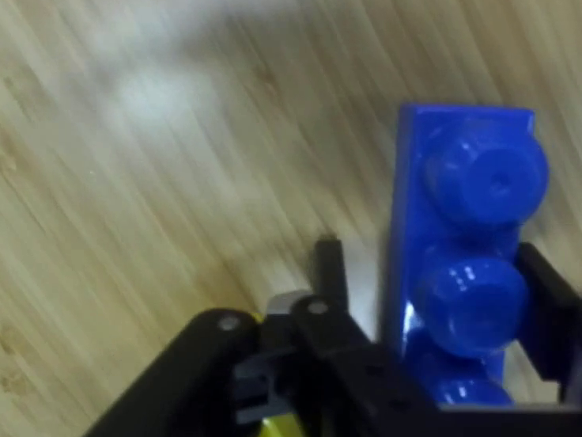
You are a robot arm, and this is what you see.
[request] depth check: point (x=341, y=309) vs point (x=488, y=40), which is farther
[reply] point (x=488, y=40)
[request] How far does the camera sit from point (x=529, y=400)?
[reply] 18.1 cm
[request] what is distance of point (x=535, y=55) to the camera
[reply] 15.4 cm
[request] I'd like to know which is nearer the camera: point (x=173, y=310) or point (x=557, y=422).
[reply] point (x=557, y=422)
